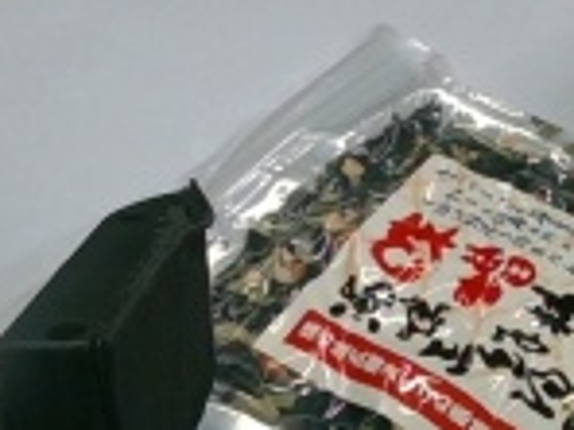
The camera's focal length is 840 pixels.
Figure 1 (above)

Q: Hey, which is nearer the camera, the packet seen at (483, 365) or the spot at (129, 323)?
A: Should be the spot at (129, 323).
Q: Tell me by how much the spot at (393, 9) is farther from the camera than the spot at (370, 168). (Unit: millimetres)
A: Approximately 90 millimetres.
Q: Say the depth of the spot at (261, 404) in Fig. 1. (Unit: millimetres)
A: Estimated at 225 millimetres.
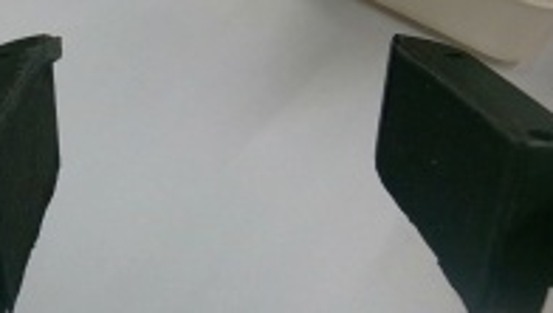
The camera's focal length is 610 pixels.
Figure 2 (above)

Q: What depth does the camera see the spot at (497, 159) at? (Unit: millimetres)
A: Looks like 85 millimetres.
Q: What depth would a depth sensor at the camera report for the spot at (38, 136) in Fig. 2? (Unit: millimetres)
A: It's roughly 91 millimetres from the lens.
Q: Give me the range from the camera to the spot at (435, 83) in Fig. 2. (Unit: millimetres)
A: I'd say 98 millimetres.
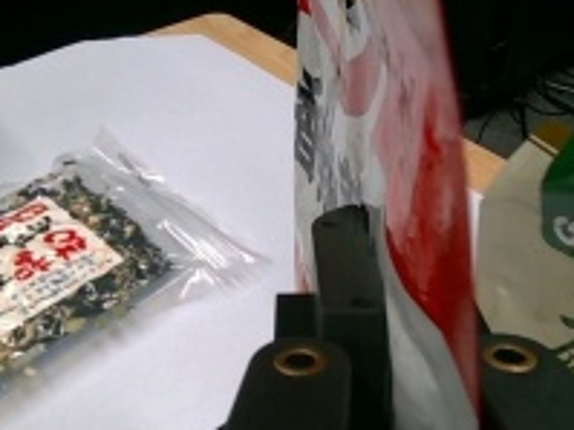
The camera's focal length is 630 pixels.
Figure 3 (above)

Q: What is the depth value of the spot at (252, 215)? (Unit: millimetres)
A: Estimated at 450 millimetres.
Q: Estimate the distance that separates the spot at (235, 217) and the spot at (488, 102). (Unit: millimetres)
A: Best guess: 1510 millimetres.
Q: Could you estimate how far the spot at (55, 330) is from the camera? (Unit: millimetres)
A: Depth: 359 millimetres.
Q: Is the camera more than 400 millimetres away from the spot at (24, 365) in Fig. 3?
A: no
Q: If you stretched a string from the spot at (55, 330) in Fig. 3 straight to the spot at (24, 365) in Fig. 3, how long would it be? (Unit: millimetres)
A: It's about 25 millimetres.
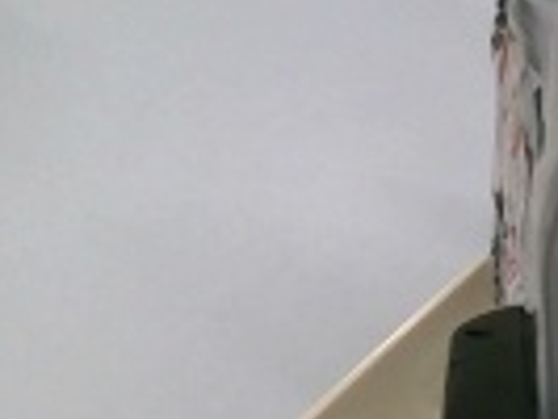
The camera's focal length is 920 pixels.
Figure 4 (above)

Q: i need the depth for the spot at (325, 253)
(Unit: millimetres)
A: The depth is 339 millimetres.
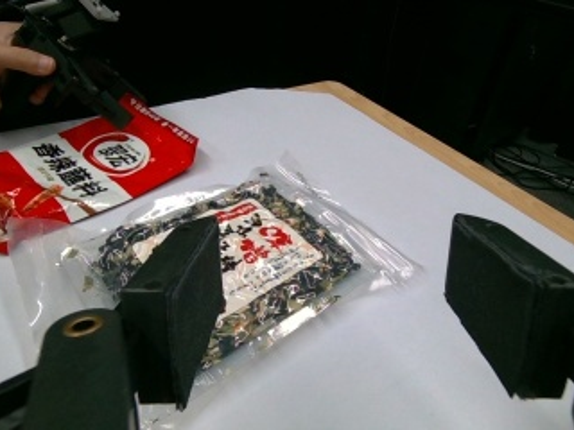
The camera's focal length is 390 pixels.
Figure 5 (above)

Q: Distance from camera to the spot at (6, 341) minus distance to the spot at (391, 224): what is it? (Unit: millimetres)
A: Something like -116 millimetres.
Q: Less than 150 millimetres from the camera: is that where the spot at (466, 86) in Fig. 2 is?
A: yes
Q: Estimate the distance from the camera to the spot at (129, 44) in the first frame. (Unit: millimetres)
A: It's about 372 millimetres away.
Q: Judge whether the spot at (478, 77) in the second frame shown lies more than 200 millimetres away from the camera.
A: no
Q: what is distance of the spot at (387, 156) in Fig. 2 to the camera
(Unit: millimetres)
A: The depth is 114 millimetres.
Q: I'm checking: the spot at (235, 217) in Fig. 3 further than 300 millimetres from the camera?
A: yes
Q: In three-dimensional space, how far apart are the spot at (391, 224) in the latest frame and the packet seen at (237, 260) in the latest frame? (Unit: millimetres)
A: About 160 millimetres apart.
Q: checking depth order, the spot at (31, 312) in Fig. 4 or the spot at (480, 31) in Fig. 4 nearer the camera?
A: Closer: the spot at (31, 312) in Fig. 4
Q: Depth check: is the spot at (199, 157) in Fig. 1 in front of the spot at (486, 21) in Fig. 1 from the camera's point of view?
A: yes
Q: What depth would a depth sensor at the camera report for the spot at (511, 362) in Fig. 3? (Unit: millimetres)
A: Close to 74 millimetres.
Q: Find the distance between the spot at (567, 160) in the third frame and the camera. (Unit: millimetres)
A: 213 millimetres from the camera.
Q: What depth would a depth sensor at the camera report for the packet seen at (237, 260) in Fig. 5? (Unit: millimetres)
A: I'd say 312 millimetres.
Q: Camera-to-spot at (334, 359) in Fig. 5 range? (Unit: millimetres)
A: 268 millimetres or so.
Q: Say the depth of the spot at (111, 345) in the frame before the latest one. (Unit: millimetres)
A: The spot at (111, 345) in the frame before the latest one sits about 330 millimetres away.
